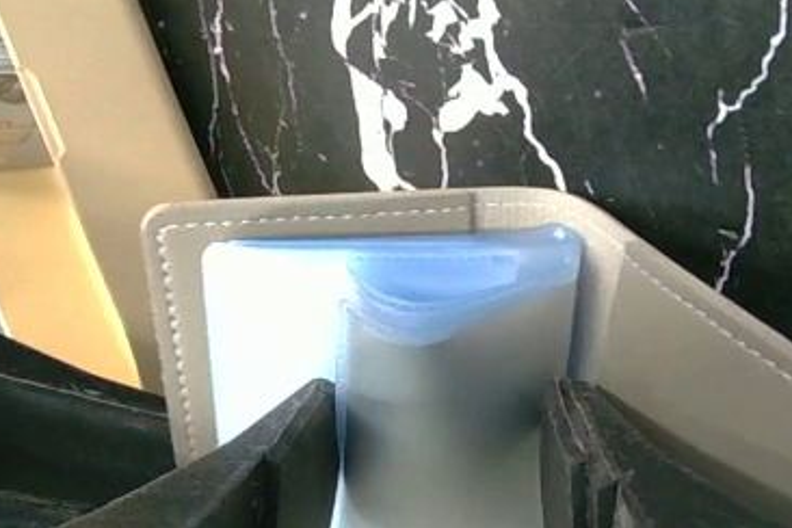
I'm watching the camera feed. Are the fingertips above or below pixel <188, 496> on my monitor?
above
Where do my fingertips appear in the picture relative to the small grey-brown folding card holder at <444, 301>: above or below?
below
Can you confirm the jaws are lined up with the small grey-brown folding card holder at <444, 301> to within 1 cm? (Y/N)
N
